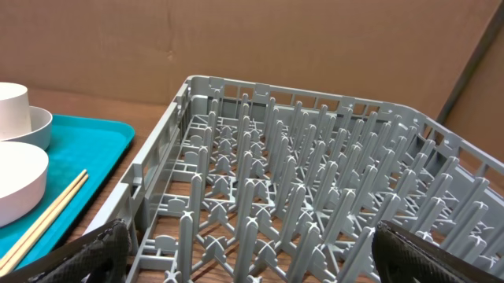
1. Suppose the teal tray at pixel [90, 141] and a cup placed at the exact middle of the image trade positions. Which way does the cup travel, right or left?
left
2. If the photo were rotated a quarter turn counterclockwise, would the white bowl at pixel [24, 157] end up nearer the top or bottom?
bottom
